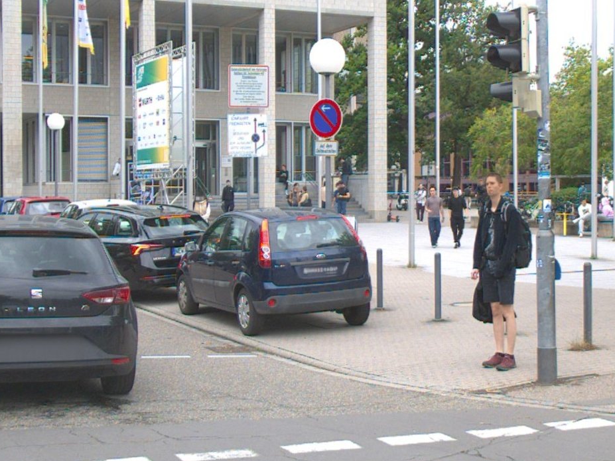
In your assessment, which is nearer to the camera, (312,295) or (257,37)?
(312,295)

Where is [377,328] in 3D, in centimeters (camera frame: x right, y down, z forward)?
(86, 115, 1328)

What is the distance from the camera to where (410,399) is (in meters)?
8.84

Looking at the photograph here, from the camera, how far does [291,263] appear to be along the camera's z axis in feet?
42.0

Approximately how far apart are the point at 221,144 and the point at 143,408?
43.4m

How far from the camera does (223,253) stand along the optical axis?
1399 cm

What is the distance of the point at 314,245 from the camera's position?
1293cm

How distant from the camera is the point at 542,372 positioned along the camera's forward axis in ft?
32.3

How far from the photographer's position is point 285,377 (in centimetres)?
1006

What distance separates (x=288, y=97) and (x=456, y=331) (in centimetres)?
4102

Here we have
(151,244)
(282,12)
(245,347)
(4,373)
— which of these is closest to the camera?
(4,373)

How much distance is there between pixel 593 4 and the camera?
27.1 meters

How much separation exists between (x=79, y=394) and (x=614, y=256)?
21818mm

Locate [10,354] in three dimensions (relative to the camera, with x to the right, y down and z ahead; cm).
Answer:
(-212, 85, 769)

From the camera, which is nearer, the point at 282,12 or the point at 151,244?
the point at 151,244

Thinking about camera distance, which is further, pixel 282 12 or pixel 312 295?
pixel 282 12

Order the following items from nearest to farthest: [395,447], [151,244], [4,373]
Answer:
[395,447]
[4,373]
[151,244]

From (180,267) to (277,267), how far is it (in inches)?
172

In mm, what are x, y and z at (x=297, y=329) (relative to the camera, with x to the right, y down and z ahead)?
(-126, 1181, 13406)

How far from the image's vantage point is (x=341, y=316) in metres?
14.7

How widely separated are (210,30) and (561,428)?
45216 millimetres

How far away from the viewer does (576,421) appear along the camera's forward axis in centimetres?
779

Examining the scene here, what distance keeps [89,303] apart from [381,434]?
2370mm
